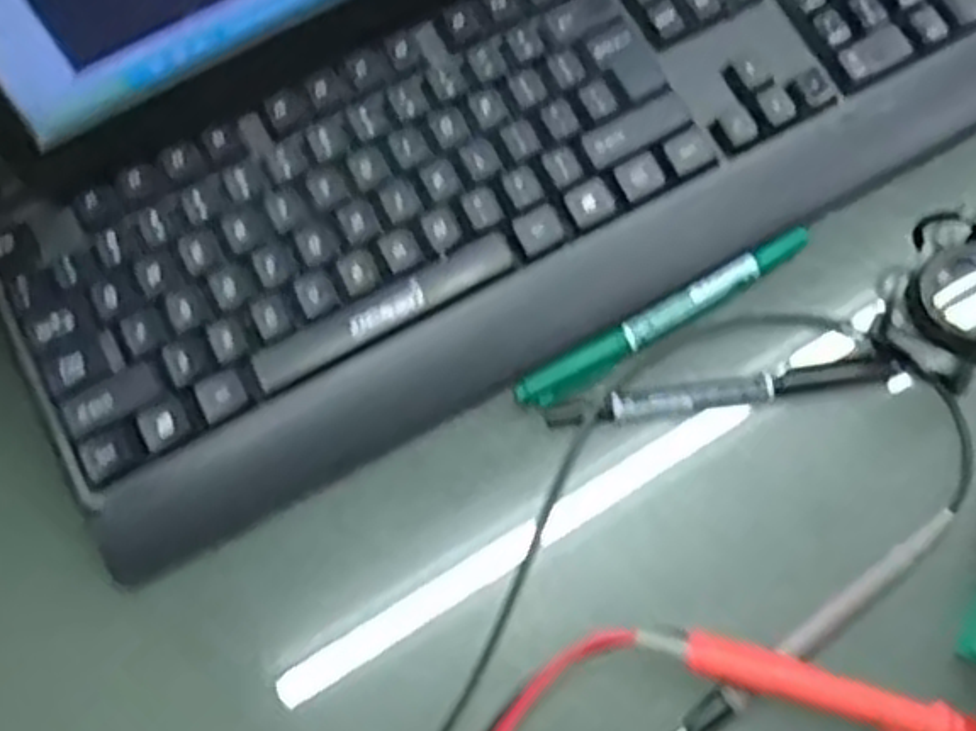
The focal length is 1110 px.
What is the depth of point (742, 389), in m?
0.444
